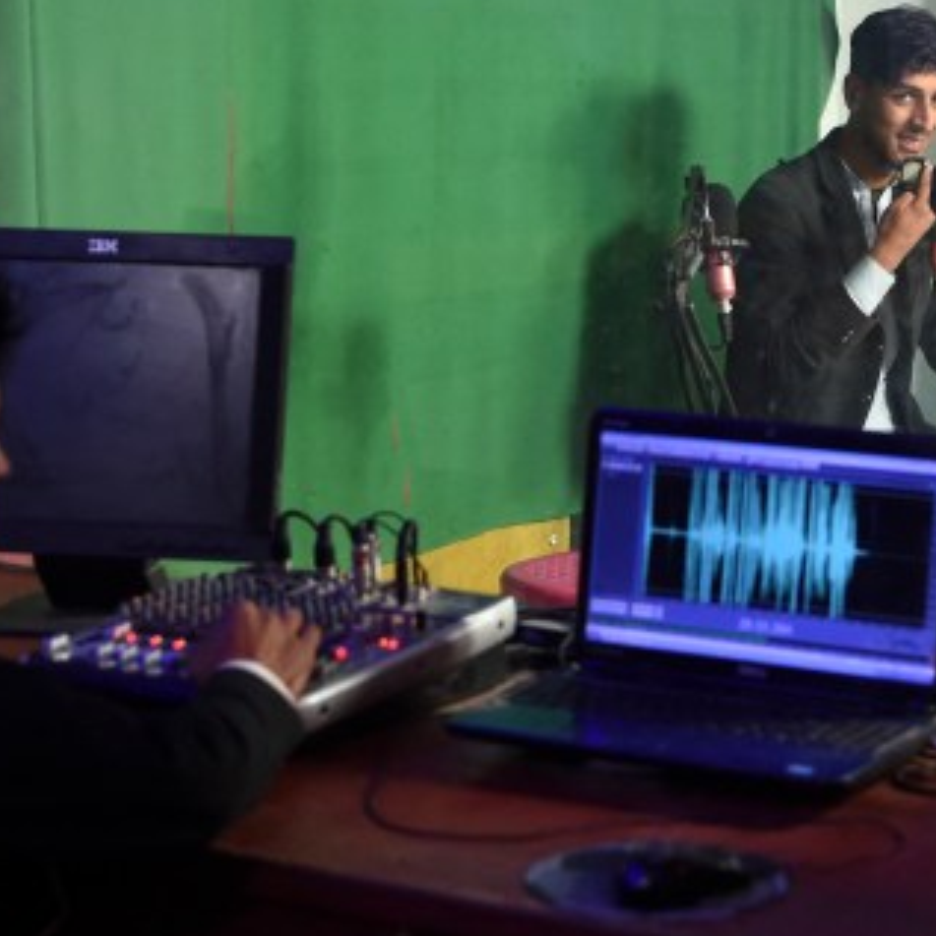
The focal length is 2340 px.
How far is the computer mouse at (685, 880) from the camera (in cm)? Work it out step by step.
Opposite edges: (612, 881), (772, 880)
Real span across the view ≈ 10.7 cm
Span in the image = sqrt((772 - 612)^2 + (881 - 880)^2) = 160 px
Depth = focal length * real span / span in the image = 2340 * 10.7 / 160 = 156.5 cm
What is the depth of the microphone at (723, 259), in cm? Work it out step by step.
Opposite edges: (724, 184), (724, 338)
Real span across the view ≈ 27.8 cm
Span in the image = 338 - 184 = 154 px
Depth = focal length * real span / span in the image = 2340 * 27.8 / 154 = 422.4 cm
